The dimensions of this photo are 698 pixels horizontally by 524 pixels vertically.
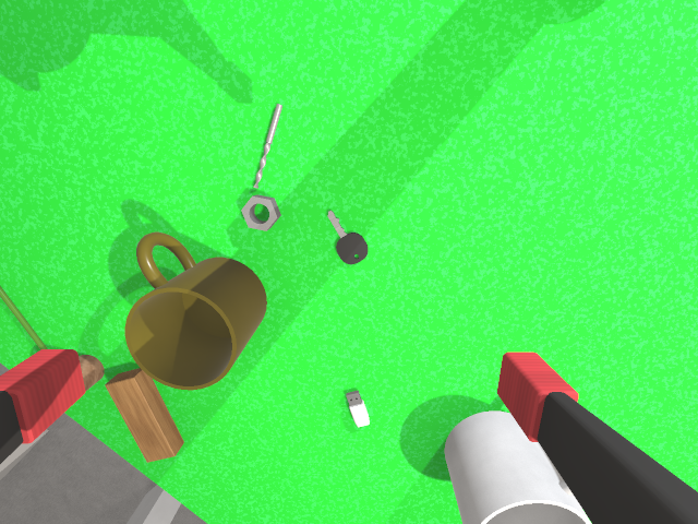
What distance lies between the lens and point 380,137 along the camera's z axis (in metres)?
0.28

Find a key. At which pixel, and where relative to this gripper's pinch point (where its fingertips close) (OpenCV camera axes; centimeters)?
(348, 243), offset (1.3, -4.4, 20.6)

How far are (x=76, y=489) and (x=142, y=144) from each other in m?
1.93

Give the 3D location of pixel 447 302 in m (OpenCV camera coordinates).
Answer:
(0.086, 0.036, 0.313)

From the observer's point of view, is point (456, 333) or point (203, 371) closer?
point (203, 371)

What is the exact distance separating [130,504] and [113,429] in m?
1.63

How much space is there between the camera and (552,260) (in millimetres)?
298

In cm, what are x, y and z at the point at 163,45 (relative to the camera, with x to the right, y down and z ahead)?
(-14.0, -16.3, 26.8)

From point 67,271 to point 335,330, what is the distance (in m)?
0.25

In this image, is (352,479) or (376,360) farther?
(352,479)

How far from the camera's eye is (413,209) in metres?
0.29

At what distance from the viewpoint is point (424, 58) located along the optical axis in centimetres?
26.2

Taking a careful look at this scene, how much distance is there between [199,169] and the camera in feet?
0.96

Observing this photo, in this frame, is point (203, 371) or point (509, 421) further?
point (509, 421)

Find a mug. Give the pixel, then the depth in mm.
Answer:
[187,323], 317 mm

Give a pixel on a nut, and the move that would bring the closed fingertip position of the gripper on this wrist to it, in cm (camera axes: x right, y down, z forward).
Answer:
(252, 216), offset (-6.5, -6.6, 19.9)

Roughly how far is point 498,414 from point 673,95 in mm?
291

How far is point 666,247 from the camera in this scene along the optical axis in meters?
0.29

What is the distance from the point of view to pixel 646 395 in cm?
32.8

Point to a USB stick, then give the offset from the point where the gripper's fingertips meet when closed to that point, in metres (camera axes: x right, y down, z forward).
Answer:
(358,408), offset (0.023, 0.109, 0.243)

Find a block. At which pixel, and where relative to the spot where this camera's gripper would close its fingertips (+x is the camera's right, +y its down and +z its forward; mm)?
(145,414), offset (-178, 115, 244)

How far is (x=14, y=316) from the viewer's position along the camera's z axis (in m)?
0.34
